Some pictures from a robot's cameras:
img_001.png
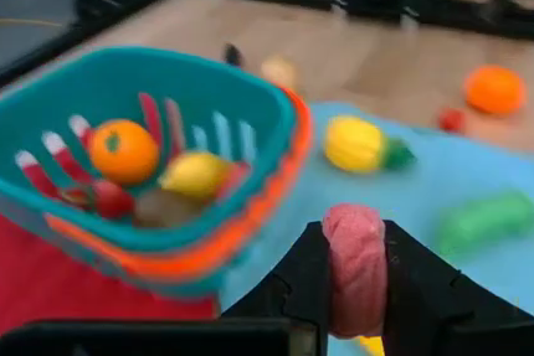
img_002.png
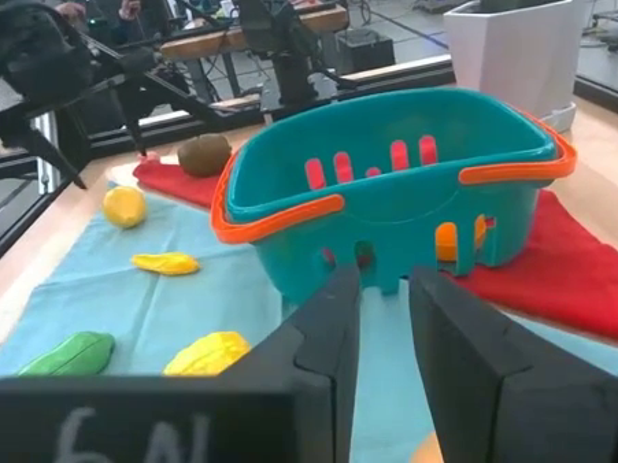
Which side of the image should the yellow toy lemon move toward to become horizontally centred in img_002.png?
Right
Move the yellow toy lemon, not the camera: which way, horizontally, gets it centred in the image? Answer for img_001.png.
Left
